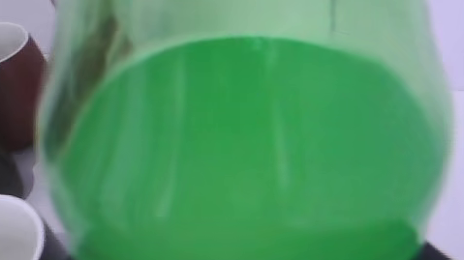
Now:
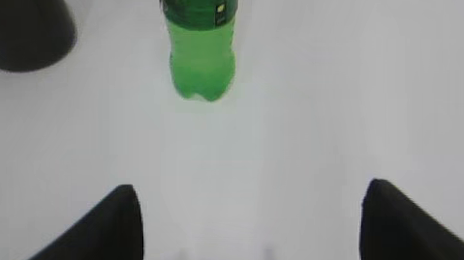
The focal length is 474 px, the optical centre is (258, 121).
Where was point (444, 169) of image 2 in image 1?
out of view
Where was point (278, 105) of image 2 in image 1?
out of view
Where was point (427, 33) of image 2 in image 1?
out of view
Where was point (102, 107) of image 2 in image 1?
out of view
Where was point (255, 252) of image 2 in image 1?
out of view
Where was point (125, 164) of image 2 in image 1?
out of view
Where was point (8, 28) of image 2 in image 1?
out of view
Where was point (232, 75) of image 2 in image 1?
out of view
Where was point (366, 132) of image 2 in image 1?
out of view
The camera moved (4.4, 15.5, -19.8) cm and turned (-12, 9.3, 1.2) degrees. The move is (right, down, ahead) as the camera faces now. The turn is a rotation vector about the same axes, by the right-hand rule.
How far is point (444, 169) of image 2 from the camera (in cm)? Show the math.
Match in image 1: out of view, so can't triangulate
Depth: about 40.4 cm
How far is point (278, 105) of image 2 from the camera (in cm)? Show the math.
Match in image 1: out of view, so can't triangulate
Depth: about 43.6 cm
